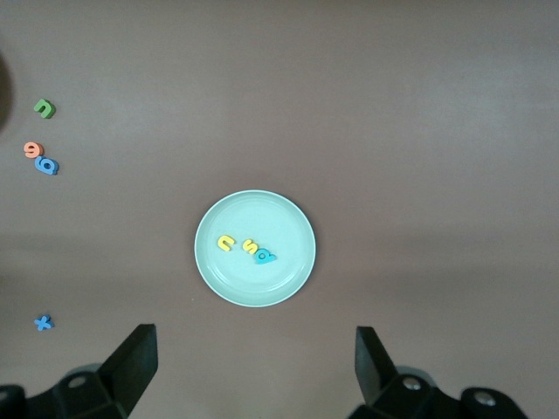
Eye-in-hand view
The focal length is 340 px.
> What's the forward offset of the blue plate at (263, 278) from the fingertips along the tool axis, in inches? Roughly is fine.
It's 16 in.
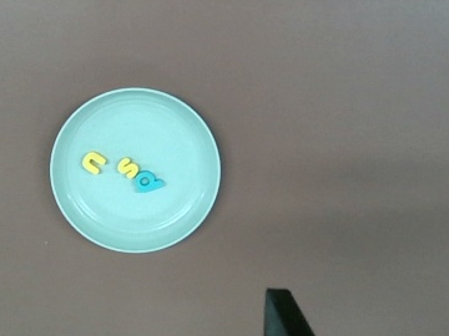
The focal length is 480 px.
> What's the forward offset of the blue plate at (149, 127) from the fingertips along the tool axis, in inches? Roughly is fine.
It's 16 in.
